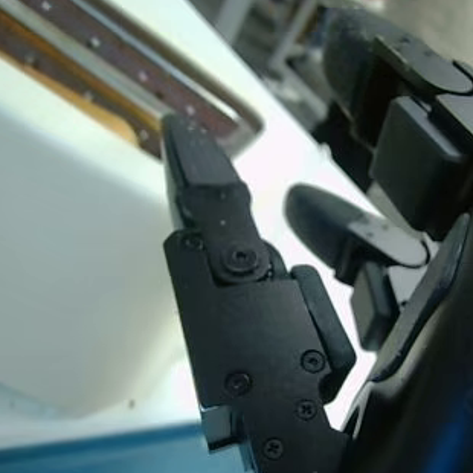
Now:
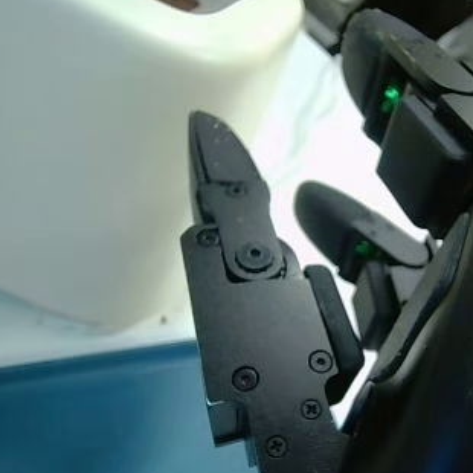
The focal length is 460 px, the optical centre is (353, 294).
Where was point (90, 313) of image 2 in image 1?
[64, 400]
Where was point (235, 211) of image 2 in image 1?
moved
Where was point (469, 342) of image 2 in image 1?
on the gripper
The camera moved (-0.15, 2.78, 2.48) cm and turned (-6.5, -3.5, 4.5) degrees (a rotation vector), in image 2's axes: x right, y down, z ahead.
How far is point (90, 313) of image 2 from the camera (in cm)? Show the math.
Match in image 1: (64, 400)
Lens distortion: small
Corrected for the turn = (64, 400) rotated by (6.5, 3.5, -4.5) degrees = (114, 363)
Shift in y = 363 − 313 = 50 px
Pixels from centre = 363 − 294 = 69 px
Depth = (focal length × move down − pixels from centre × move ahead) / shift = (460 × 2.78 − 69 × 2.48) / 50 = (1278.8 − 171.12) / 50 = 1107.68 / 50 = 22.2 cm
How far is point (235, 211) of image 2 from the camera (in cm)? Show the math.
Match in image 1: it moved, so can't triangulate
Depth by eye ≈ 9.3 cm
